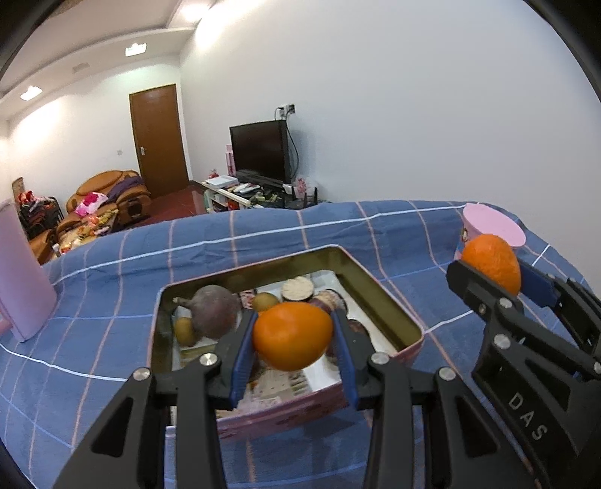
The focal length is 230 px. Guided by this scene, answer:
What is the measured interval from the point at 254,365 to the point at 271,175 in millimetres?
1613

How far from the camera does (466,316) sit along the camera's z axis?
0.645 ft

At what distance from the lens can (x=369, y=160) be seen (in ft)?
3.653

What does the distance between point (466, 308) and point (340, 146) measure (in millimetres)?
1240

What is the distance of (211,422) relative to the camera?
0.051 meters

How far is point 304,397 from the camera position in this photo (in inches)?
4.49

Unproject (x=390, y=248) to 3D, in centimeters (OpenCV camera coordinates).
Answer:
(13.0, -1.1, 29.2)

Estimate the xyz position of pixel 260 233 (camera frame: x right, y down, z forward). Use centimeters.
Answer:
(-4.2, -3.0, 29.0)

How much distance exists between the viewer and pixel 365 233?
0.964ft

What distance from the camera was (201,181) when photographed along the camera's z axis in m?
3.518

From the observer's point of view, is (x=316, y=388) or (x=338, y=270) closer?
(x=316, y=388)

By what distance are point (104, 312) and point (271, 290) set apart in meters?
0.241

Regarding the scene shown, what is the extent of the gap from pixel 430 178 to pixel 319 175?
74.9 cm

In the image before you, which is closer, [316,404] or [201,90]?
[316,404]

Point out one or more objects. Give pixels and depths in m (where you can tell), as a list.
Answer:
- pink tin box (379, 293): 0.196 m
- dark purple fruit (215, 310): 0.188 m
- tall pink jug (21, 270)

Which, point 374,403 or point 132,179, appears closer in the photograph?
point 374,403

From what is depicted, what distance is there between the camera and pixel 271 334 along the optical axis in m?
0.097

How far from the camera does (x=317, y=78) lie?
1.099 m
